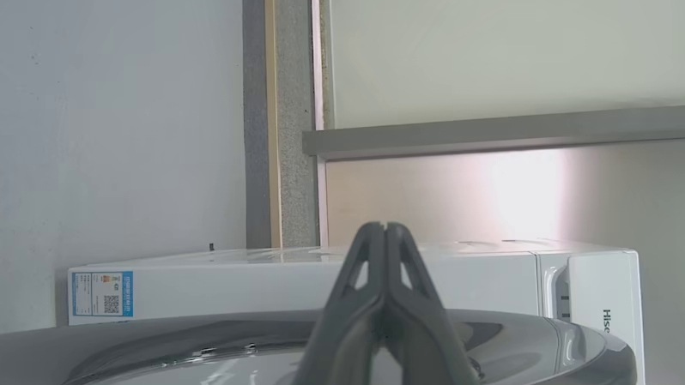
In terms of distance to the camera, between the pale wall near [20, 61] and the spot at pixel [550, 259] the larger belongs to the pale wall near [20, 61].
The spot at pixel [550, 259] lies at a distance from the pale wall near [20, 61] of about eighty-one centimetres.
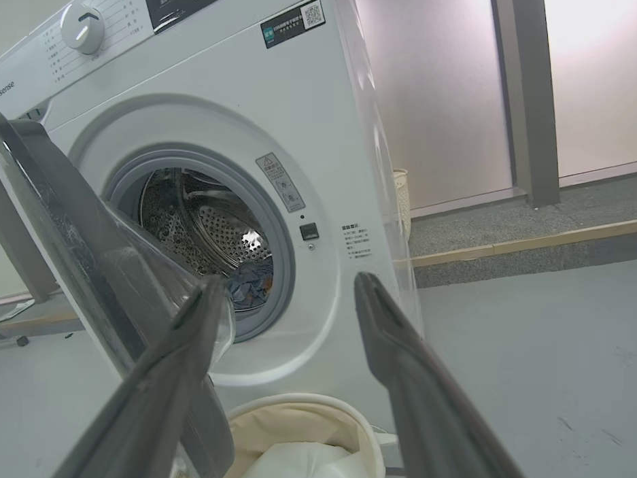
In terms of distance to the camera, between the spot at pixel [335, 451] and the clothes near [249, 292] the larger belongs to the clothes near [249, 292].
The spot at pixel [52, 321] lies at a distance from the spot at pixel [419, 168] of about two hundred two centimetres.
